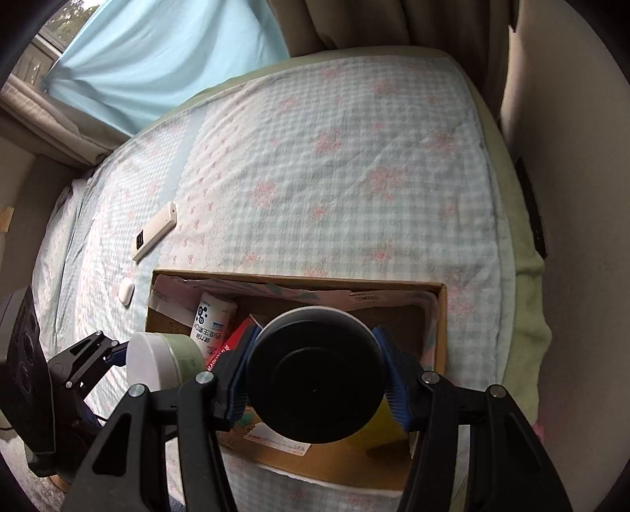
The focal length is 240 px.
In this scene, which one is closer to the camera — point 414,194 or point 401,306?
point 401,306

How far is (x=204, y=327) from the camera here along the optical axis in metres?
0.267

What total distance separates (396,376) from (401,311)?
0.560 ft

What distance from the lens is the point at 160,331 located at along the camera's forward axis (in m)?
0.259

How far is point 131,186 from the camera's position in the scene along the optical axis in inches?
20.63

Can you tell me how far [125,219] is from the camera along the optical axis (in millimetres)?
492

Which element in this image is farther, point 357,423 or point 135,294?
point 135,294

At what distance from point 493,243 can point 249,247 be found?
315mm

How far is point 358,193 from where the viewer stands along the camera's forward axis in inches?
11.50

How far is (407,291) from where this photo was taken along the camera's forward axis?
0.544ft

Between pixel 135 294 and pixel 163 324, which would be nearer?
pixel 163 324

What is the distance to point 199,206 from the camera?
38.6cm

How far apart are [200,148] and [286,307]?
0.407 m

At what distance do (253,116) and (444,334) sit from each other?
48.3cm

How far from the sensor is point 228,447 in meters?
0.173

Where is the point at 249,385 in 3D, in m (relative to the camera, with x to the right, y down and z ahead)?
(-0.024, 0.042, 0.078)

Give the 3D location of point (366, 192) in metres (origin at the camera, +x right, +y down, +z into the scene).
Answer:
(0.064, -0.096, 0.289)
